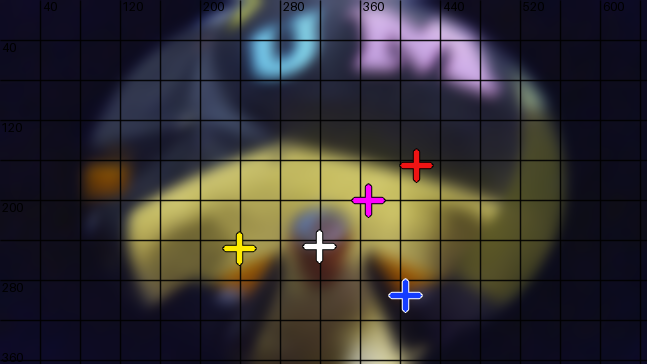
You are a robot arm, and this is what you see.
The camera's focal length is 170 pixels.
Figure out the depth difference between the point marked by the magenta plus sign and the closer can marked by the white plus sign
23.1 cm
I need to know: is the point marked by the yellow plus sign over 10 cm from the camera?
Yes
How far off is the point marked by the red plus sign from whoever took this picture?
41.9 cm
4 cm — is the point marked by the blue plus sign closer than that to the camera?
No
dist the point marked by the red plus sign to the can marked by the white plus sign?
42.3 cm
